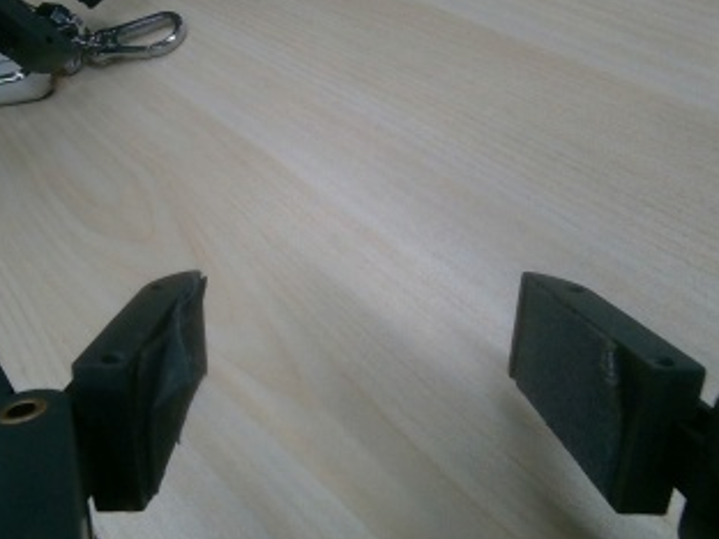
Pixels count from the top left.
Point (547, 254) sits 13.8 centimeters from the camera.
The image puts point (185, 332) at a depth of 8.4 centimeters.
Between point (646, 40) and point (487, 93), the distance is 4.9 centimeters.
The estimated distance from point (547, 254) to point (86, 132) is 17.8 centimeters.
Looking through the camera, point (86, 132) is about 19.4 centimeters away.
Point (616, 238) and point (646, 40) differ in depth, and the closer of them is point (616, 238).
Straight-line distance, point (616, 238) to point (185, 332): 11.1 centimeters.
